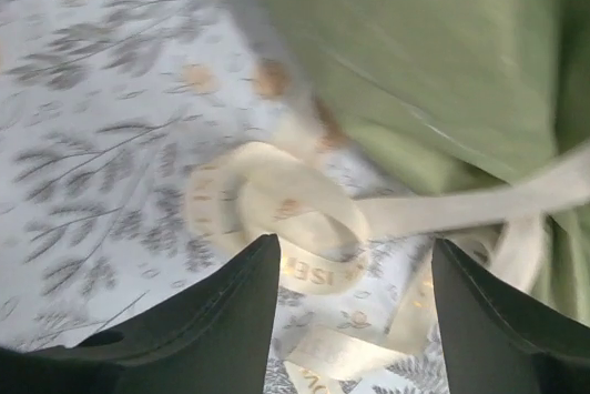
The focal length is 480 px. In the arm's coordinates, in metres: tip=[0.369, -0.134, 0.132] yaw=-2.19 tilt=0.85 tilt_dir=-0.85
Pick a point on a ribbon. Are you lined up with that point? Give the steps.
Ribbon: pixel (260, 192)
Going straight down, the gripper lands at: (305, 206)
Offset right in the picture ≈ -0.024 m
Offset up in the picture ≈ 0.008 m
Picture right, in the arm's axes = (cos(yaw), sin(yaw)) = (cos(-2.19), sin(-2.19)) = (-0.580, -0.814)
Picture up, in the arm's axes = (-sin(yaw), cos(yaw)) = (0.814, -0.580)
Move = offset right · picture right + offset up · picture up = -0.024 · (-0.580, -0.814) + 0.008 · (0.814, -0.580) = (0.020, 0.015) m
Goal = tip + move = (0.369, -0.134) + (0.020, 0.015) = (0.389, -0.119) m
Distance to move = √(0.020² + 0.015²) = 0.025 m
Lined up (within 0.02 m)? 0.025 ≥ 0.02, so no
